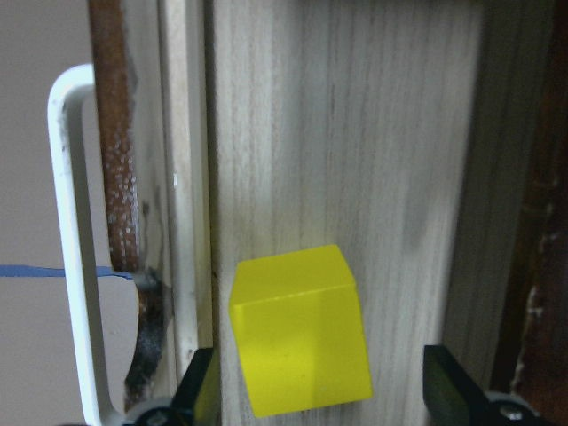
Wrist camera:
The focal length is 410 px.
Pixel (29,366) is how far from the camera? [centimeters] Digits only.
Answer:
34.3
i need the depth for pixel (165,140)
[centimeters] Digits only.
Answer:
14.5
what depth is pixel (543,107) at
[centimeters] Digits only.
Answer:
11.0
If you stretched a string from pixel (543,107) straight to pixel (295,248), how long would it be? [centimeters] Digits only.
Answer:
11.9
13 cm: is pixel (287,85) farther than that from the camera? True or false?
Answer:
true
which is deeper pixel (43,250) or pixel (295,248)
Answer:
pixel (43,250)
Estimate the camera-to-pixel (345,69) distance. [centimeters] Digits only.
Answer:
18.1
